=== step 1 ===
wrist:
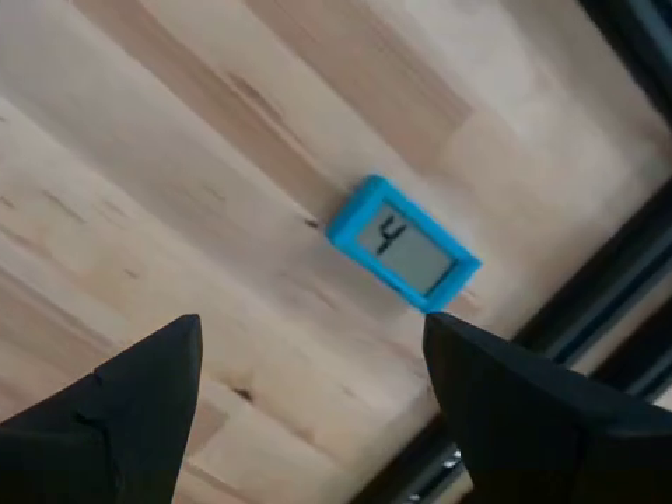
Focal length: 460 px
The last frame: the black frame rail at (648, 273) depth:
20.9 centimetres
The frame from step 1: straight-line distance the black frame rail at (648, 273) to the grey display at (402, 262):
11.8 centimetres
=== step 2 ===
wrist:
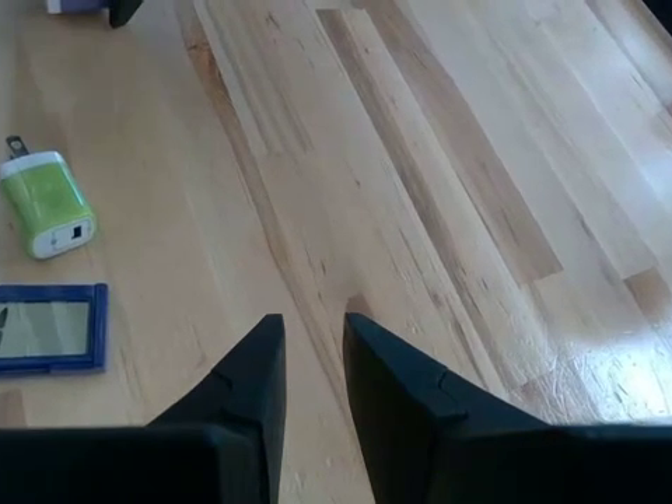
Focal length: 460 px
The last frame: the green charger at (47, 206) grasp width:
2.6 centimetres
